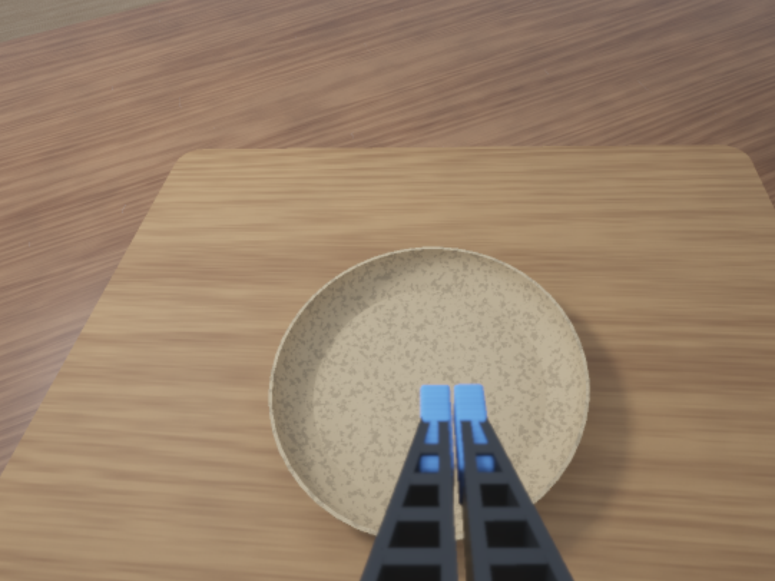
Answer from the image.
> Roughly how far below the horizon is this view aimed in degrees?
53°
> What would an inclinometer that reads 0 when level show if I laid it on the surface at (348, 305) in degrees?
35°
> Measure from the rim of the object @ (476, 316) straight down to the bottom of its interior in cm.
2 cm
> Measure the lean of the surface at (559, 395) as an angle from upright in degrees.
57°
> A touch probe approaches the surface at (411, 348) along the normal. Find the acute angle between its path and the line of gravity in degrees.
0°
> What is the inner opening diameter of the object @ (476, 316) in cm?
15 cm
